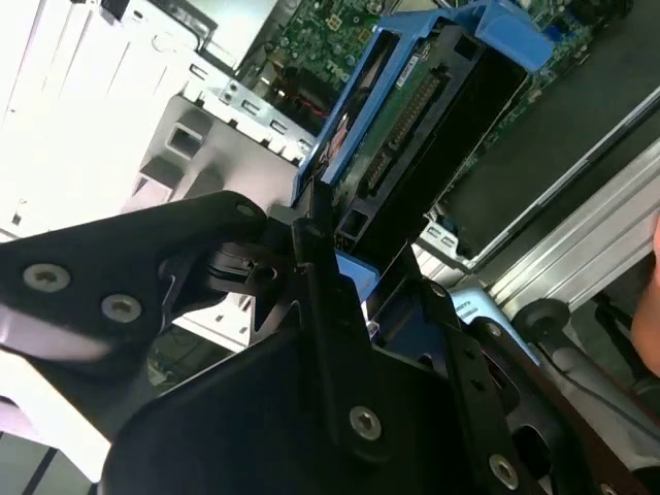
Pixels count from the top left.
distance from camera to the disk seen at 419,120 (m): 0.123
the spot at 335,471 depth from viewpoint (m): 0.063
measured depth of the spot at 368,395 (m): 0.072
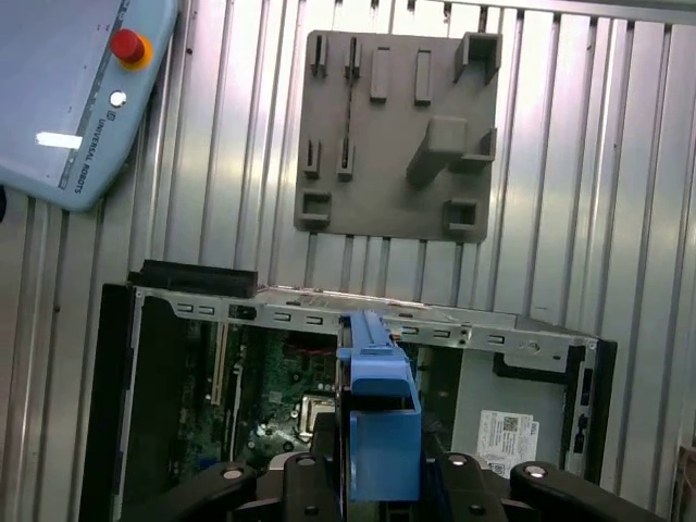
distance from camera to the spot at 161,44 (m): 0.433
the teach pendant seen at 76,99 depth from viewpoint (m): 0.439
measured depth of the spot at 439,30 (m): 0.468
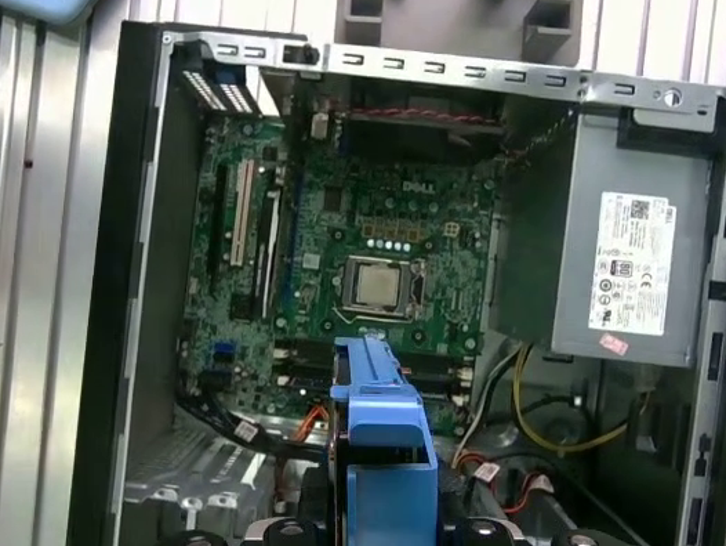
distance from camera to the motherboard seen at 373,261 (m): 0.451
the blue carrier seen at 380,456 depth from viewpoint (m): 0.128
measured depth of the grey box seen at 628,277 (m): 0.314
